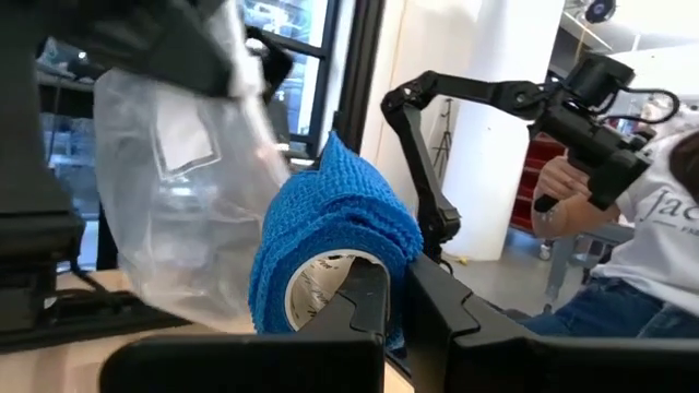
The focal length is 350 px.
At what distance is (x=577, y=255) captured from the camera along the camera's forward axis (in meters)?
2.365

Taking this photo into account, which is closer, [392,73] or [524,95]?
[524,95]

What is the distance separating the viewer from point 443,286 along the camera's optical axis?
0.245ft

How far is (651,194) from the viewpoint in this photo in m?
0.564

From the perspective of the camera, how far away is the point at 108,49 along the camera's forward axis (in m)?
0.153

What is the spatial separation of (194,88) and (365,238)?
0.358 feet

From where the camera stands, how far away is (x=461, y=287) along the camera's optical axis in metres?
0.074

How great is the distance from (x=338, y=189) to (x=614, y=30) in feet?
15.104

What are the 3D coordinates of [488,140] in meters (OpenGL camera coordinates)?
(1.139, 0.501, -2.957)

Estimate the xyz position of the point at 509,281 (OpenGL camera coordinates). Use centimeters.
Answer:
(129.4, -67.0, -290.8)

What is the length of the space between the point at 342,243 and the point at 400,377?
377 millimetres

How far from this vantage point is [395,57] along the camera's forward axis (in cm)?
276.8

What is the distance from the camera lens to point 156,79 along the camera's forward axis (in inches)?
5.99

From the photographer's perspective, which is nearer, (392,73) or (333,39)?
(392,73)

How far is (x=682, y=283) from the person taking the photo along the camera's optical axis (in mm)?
501

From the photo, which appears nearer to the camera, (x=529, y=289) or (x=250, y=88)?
(x=250, y=88)

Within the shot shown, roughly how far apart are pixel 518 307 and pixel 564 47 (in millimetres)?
2681
